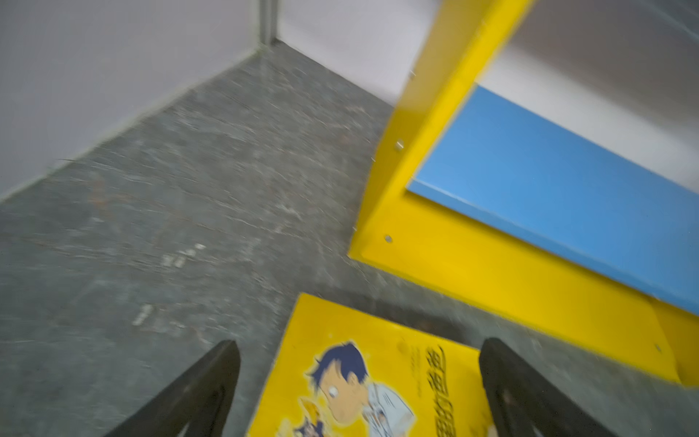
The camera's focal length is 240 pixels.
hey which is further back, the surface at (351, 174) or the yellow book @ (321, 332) The surface at (351, 174).
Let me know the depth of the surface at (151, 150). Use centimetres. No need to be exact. 29 centimetres.
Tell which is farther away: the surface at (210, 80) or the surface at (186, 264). The surface at (210, 80).
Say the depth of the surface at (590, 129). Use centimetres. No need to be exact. 44 centimetres.
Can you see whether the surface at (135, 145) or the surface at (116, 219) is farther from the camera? The surface at (135, 145).
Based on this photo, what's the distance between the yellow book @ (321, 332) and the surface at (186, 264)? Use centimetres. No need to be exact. 15 centimetres.
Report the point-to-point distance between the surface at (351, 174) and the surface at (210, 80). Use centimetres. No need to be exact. 26 centimetres.
